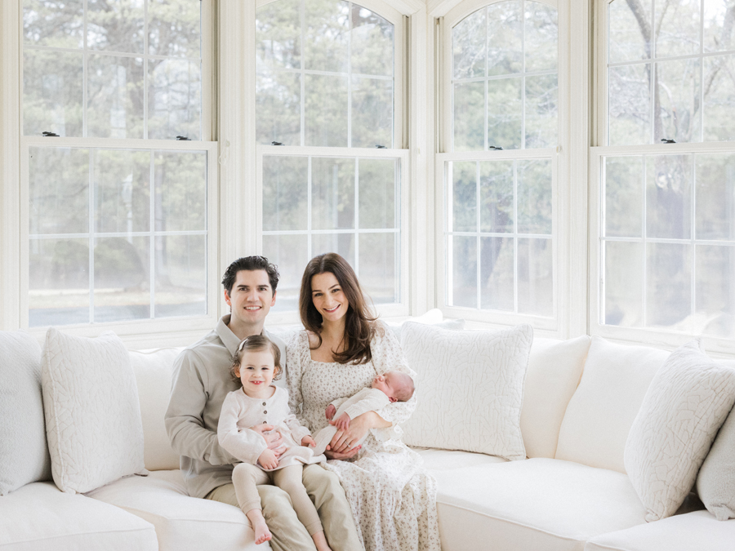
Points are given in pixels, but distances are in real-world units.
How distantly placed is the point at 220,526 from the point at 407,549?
2.09 ft

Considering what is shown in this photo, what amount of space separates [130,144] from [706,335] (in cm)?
280

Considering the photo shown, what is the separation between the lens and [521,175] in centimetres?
408

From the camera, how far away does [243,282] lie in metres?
2.66

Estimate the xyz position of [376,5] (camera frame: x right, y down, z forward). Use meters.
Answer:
(0.05, -1.53, 4.30)

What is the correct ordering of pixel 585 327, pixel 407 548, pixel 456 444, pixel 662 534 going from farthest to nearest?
1. pixel 585 327
2. pixel 456 444
3. pixel 407 548
4. pixel 662 534

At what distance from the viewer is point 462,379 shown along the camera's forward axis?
10.2 ft

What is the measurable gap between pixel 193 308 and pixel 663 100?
2.47m

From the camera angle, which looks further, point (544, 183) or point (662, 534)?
point (544, 183)

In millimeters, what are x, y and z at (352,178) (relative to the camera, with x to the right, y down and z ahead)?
(-85, -545, 4277)

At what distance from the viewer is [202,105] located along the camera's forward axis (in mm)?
3855

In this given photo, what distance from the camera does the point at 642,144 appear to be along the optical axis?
3600mm

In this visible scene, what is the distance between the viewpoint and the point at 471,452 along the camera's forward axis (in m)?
3.05

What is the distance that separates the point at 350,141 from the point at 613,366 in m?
2.01

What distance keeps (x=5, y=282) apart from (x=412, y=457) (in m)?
1.96

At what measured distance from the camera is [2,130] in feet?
11.0

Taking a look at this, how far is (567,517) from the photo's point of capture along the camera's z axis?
7.52 feet

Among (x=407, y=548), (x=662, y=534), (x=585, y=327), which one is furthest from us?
(x=585, y=327)

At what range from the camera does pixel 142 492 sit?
8.04 ft

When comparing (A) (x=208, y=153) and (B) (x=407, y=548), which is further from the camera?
(A) (x=208, y=153)

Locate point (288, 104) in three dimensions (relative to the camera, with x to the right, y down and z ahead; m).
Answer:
(-0.42, -0.92, 4.08)

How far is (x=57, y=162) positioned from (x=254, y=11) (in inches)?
49.2

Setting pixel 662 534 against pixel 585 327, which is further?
pixel 585 327
